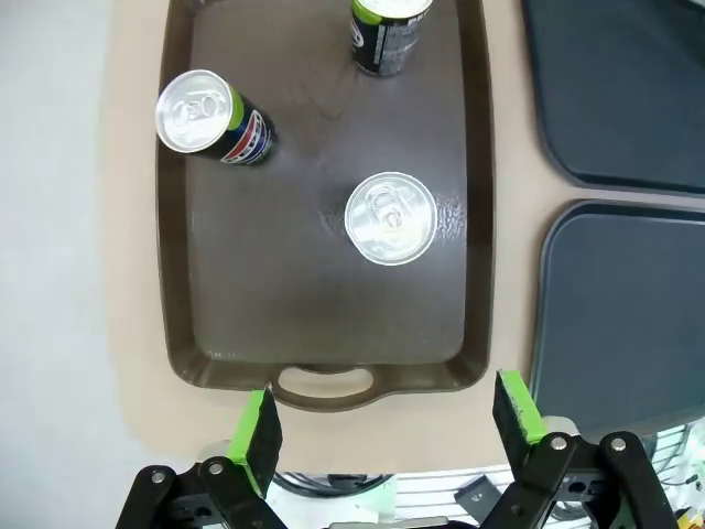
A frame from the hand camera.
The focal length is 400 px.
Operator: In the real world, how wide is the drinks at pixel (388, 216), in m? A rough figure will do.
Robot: 0.05 metres
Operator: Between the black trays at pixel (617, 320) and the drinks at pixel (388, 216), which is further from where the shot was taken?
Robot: the black trays
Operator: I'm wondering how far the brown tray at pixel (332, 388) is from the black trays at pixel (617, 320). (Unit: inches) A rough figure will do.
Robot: 12 inches
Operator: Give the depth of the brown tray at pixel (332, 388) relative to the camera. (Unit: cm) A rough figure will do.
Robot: 35 centimetres
